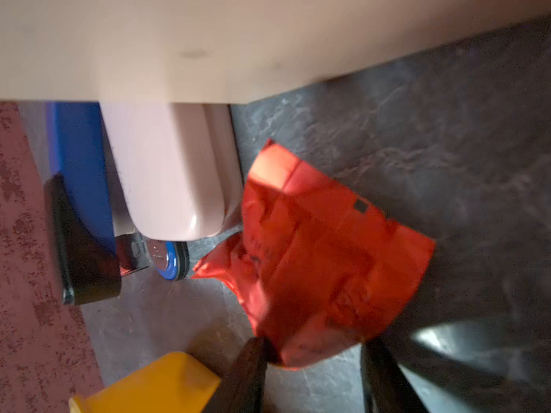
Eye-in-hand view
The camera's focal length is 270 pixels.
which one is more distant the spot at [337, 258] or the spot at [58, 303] the spot at [58, 303]
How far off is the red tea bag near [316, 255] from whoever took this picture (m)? 0.08 m
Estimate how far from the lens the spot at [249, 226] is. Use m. 0.09 m
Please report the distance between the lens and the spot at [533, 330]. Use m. 0.06 m
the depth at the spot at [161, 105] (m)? 0.11 m
